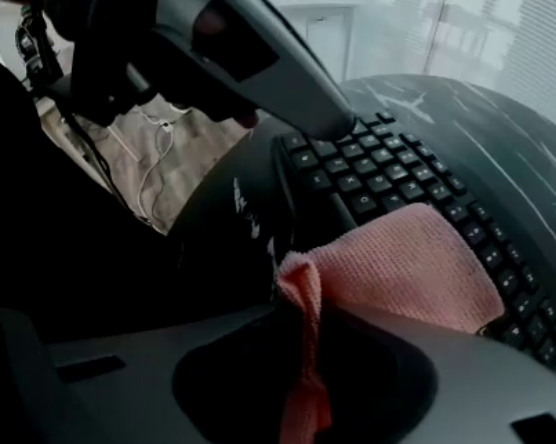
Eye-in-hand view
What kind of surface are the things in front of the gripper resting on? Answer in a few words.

a dark table with white streaks

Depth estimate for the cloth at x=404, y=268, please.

roughly 0.108 m

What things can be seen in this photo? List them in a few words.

keyboard, pink cloth, dark table, white cables, wood-look floor

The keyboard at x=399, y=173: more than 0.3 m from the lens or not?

no

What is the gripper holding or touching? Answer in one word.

cloth

